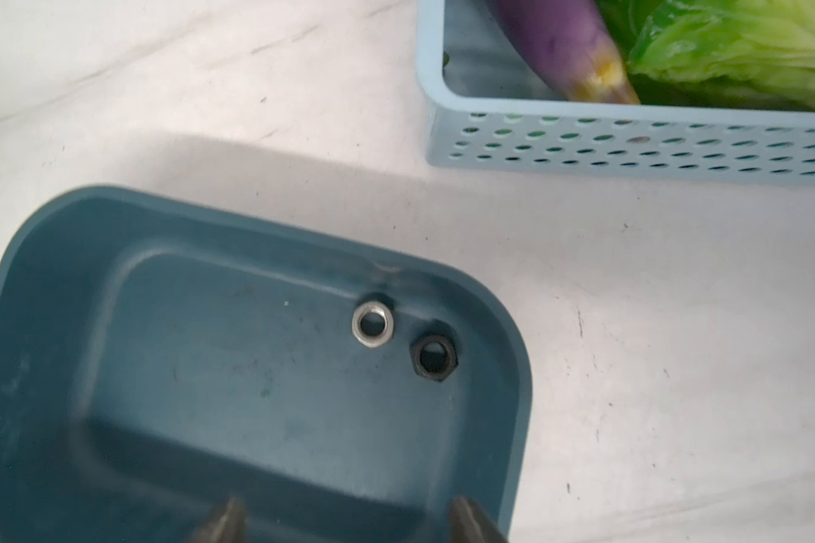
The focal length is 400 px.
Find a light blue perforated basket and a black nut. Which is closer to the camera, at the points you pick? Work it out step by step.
Light blue perforated basket: pixel (500, 119), depth ≈ 17.4 cm
Black nut: pixel (432, 352), depth ≈ 22.7 cm
Depths: 17.4 < 22.7
Answer: light blue perforated basket
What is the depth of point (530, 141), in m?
0.193
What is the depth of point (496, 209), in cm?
23.9
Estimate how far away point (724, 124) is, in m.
0.155
